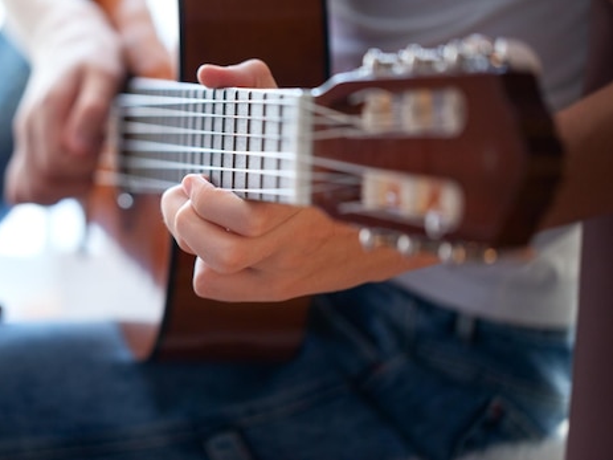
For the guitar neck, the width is 5 centimetres.
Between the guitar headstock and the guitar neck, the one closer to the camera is the guitar headstock.
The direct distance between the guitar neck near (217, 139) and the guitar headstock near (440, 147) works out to 19 centimetres.
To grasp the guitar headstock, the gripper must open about 8 centimetres.
